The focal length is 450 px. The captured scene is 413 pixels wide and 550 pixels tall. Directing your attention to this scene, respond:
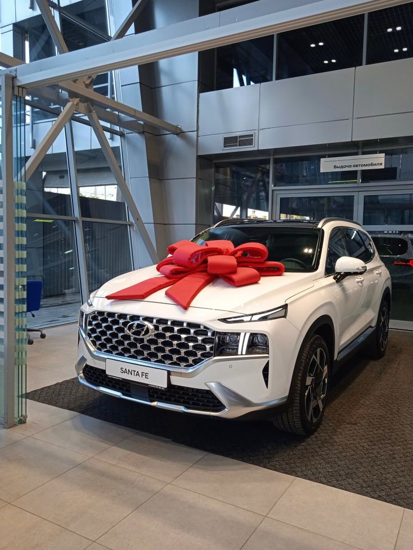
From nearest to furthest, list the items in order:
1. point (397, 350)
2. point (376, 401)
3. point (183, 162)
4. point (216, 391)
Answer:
point (216, 391) < point (376, 401) < point (397, 350) < point (183, 162)

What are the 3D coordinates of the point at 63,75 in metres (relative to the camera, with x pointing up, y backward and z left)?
(1.33, -3.04, 0.95)

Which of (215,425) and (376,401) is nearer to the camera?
(215,425)

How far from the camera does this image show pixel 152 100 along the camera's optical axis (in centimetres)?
871

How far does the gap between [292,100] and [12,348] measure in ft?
20.0

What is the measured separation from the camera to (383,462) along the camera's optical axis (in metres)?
2.76

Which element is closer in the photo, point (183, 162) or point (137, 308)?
point (137, 308)

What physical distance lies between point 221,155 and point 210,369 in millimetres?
6473

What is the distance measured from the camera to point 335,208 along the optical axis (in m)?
7.59

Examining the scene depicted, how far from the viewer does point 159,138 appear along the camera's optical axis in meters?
8.73

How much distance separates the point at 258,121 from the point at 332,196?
178cm

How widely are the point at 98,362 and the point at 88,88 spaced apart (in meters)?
5.01

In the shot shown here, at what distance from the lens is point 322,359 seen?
3068mm

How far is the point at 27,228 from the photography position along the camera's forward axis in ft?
22.4

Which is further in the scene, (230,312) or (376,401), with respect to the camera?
(376,401)

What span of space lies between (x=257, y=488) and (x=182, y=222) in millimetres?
6624

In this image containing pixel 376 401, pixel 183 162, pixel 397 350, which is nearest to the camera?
pixel 376 401

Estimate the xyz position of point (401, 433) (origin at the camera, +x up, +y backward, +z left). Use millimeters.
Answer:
(-1108, -3186, -1366)

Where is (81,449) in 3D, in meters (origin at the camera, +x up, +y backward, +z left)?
(-1.10, -2.87, 0.79)

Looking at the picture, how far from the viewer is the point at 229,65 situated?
27.6ft

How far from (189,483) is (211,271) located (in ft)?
4.20

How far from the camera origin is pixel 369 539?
2055mm

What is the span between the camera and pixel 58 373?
446 cm
